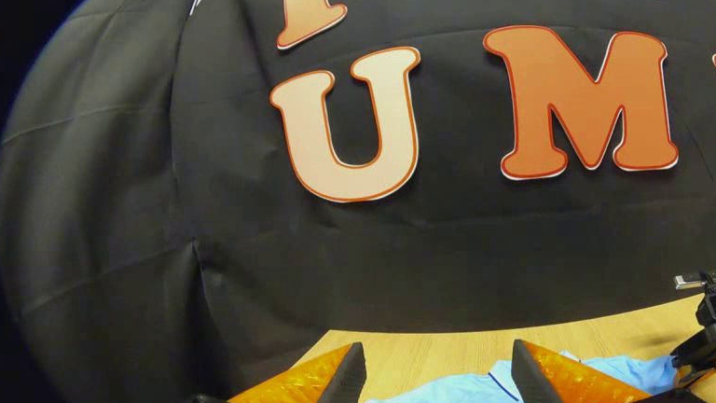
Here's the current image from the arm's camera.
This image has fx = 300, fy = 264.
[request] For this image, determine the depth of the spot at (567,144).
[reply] Around 41.0 cm
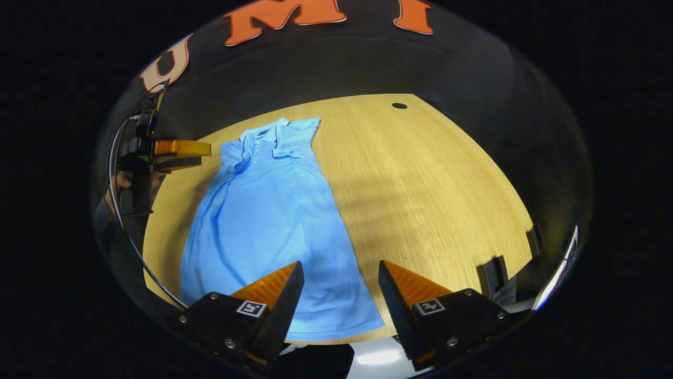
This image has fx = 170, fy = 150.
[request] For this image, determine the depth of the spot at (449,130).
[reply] Around 36.2 cm
